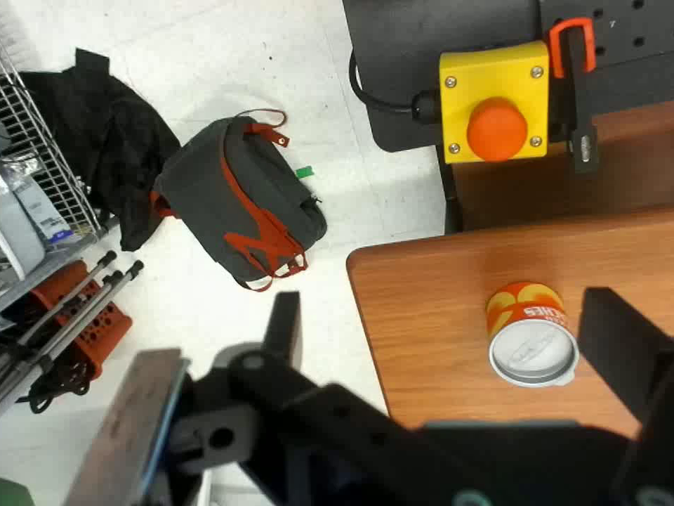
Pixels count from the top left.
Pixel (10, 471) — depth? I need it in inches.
It's 94.7 inches away.

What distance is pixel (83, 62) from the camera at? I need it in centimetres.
Its depth is about 136.0 centimetres.

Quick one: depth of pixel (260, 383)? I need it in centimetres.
About 10.7 centimetres.

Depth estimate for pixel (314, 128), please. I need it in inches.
51.6 inches.

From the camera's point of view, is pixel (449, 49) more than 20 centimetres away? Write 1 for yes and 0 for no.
1

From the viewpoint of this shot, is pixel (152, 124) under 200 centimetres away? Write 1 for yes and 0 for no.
1

